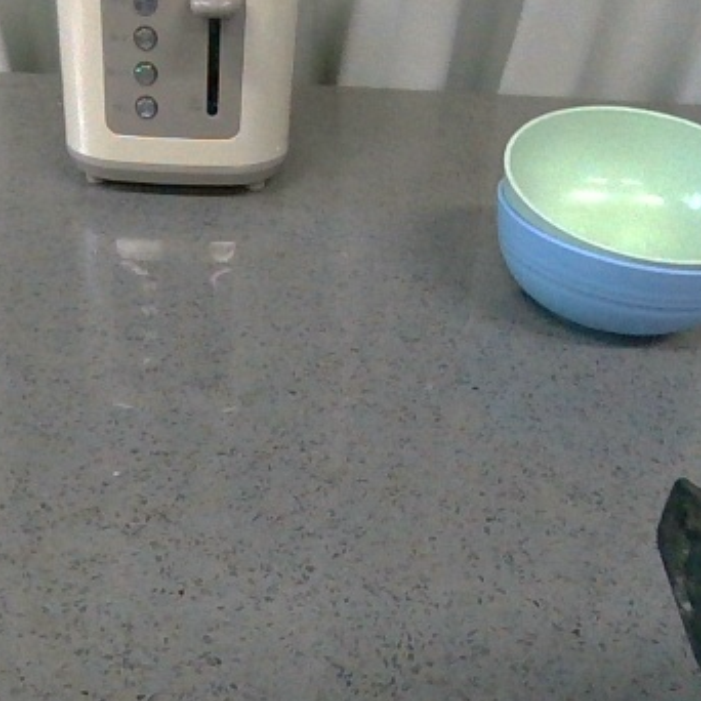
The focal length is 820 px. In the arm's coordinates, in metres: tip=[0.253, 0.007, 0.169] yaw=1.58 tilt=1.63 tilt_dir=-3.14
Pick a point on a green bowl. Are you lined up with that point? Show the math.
Green bowl: at (642, 185)
Going straight down, the gripper lands: below the image
Error right in the image ≈ 0.224 m
Error up in the image ≈ 0.365 m
Image right, in the arm's axes = (cos(yaw), sin(yaw)) = (cos(1.58), sin(1.58)) = (-0.009, 1.000)
Image up, in the arm's axes = (-sin(yaw), cos(yaw)) = (-1.000, -0.009)
Move = error right · image right + error up · image up = 0.224 · (-0.009, 1.000) + 0.365 · (-1.000, -0.009) = (-0.367, 0.221) m
New position = tip + move = (0.253, 0.007) + (-0.367, 0.221) = (-0.114, 0.228) m
Distance to move = √((-0.367)² + 0.221²) = 0.428 m
Lined up (within 0.02 m)? 0.428 ≥ 0.02, so no
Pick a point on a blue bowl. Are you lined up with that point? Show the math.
Blue bowl: at (597, 292)
Going straight down, the gripper lands: below the image
Error right in the image ≈ 0.165 m
Error up in the image ≈ 0.270 m
Image right, in the arm's axes = (cos(yaw), sin(yaw)) = (cos(1.58), sin(1.58)) = (-0.009, 1.000)
Image up, in the arm's axes = (-sin(yaw), cos(yaw)) = (-1.000, -0.009)
Move = error right · image right + error up · image up = 0.165 · (-0.009, 1.000) + 0.270 · (-1.000, -0.009) = (-0.271, 0.163) m
New position = tip + move = (0.253, 0.007) + (-0.271, 0.163) = (-0.018, 0.170) m
Distance to move = √((-0.271)² + 0.163²) = 0.316 m
Lined up (within 0.02 m)? 0.316 ≥ 0.02, so no
